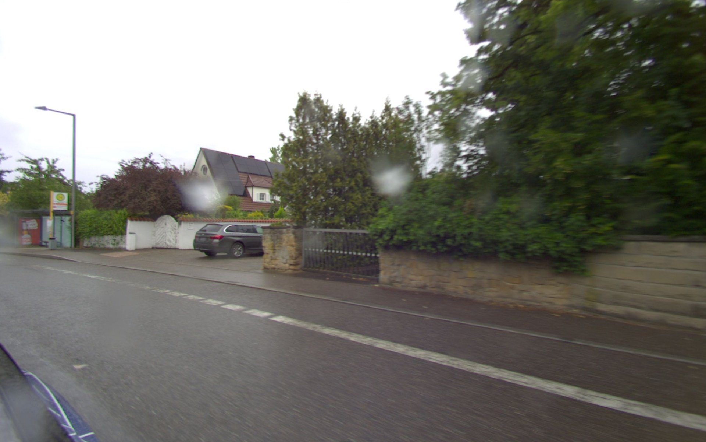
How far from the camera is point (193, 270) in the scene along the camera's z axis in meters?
11.8

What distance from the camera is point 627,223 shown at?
5069 millimetres

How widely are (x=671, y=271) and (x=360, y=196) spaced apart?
8.01 metres

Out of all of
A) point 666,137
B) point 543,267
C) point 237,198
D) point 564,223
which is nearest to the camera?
point 666,137

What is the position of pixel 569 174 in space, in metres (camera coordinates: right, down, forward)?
(3.14, -0.63, 5.20)

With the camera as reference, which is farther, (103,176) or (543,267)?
(103,176)

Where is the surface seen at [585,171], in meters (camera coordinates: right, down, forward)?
(3.36, -0.66, 5.19)

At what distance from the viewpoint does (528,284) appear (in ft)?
20.2

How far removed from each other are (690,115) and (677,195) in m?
0.97

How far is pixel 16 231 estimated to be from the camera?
2812 cm

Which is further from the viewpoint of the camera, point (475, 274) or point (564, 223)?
point (475, 274)

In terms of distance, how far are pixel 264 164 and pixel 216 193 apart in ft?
50.5

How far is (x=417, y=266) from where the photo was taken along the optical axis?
7649mm

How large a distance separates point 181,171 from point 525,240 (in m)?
20.6

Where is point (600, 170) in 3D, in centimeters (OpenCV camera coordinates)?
(353, -67, 512)

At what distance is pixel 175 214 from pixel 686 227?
76.8 ft

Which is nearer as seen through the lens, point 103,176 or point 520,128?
point 520,128

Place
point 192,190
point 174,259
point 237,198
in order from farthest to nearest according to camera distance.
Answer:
point 237,198 → point 192,190 → point 174,259

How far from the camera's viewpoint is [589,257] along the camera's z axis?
5430 millimetres

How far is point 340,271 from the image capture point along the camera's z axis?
35.1 feet

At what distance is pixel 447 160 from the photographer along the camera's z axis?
886 centimetres

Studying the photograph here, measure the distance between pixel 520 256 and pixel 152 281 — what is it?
895cm

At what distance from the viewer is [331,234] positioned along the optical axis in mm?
11299
